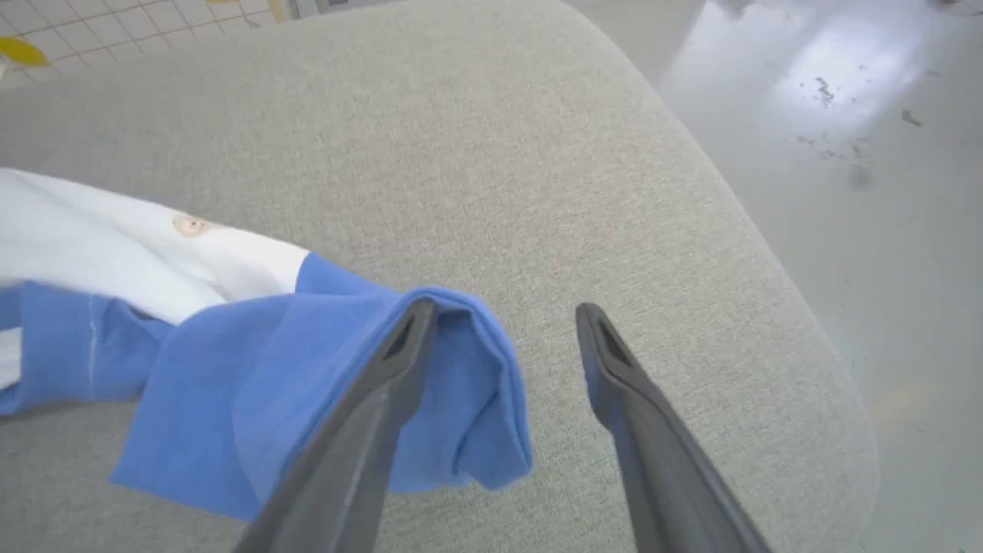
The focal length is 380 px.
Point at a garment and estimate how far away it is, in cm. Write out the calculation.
Location: (233, 335)
Opposite edges: (210, 510), (287, 244)
Size in pixels = sqrt((287 - 210)**2 + (510 - 244)**2) = 277 px
Actual size ~ 11.5 cm
Depth = focal length * actual size / size in pixels = 380 * 11.5 / 277 = 15.8 cm
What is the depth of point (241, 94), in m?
0.26
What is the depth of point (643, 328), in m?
0.21
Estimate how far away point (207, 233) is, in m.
0.18
